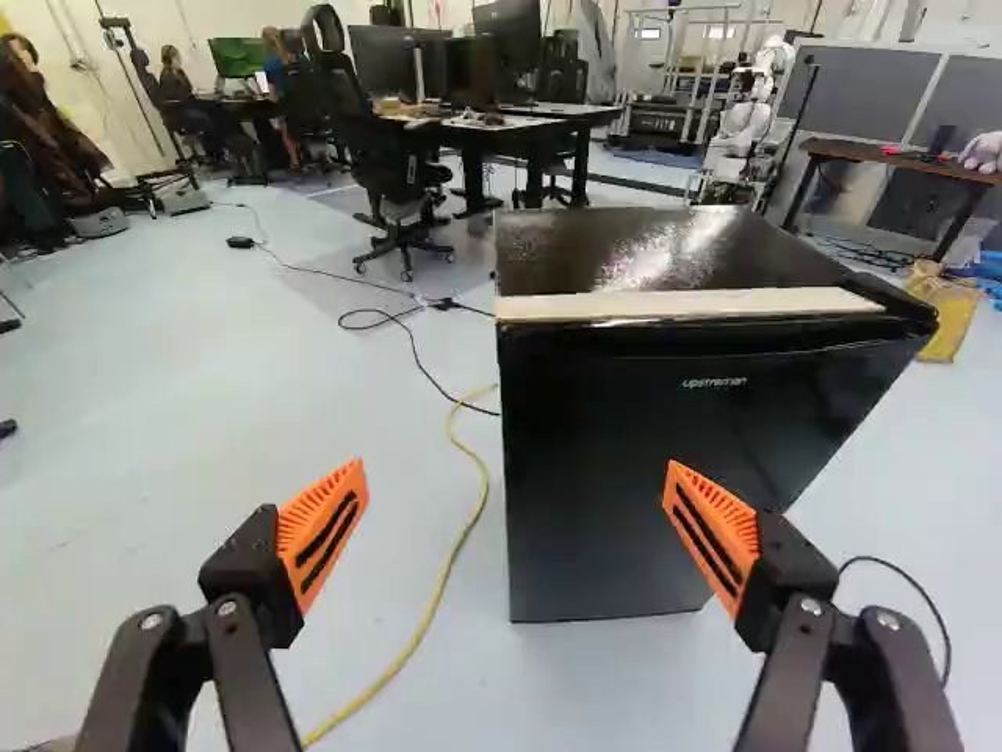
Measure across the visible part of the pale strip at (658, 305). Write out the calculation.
Actual size ≈ 41.5 cm
Opposite edges: (495, 309), (870, 300)
Apparent size = √((870 - 495)² + (309 - 300)²) = 375 px
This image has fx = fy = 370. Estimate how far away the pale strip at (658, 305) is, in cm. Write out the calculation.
Depth = focal length · actual size / apparent size = 370 · 41.5 / 375 = 40.9 cm
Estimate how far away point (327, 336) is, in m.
1.797
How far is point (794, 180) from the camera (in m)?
2.602
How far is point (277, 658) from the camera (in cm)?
79.9
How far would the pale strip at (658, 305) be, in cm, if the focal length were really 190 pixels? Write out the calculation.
Depth = focal length · actual size / apparent size = 190 · 41.5 / 375 = 21.0 cm
